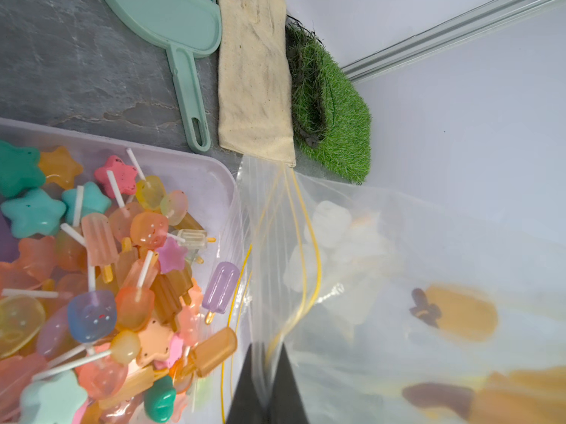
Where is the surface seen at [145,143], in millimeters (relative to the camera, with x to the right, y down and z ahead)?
(-99, -46, 175)

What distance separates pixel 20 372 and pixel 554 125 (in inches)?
28.96

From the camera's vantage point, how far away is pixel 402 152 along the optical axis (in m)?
0.604

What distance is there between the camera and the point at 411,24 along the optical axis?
0.538 m

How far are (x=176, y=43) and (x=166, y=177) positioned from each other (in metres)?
0.104

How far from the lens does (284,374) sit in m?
0.076

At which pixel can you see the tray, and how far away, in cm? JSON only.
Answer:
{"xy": [215, 177], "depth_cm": 22.3}

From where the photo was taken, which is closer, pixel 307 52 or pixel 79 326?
pixel 79 326

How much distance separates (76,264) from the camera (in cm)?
11.8

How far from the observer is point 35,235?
112 mm

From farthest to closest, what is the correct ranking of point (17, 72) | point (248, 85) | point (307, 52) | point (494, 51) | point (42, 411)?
point (494, 51) → point (307, 52) → point (248, 85) → point (17, 72) → point (42, 411)

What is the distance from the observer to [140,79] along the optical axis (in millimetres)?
176

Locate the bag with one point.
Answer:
(403, 244)

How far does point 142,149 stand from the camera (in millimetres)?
159

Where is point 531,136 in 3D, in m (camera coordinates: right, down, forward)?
(0.448, -0.129, 0.509)

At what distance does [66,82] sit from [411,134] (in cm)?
62.1

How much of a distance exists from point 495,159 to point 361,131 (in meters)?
0.252

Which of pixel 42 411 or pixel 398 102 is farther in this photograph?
pixel 398 102

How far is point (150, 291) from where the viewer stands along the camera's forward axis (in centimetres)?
13.8
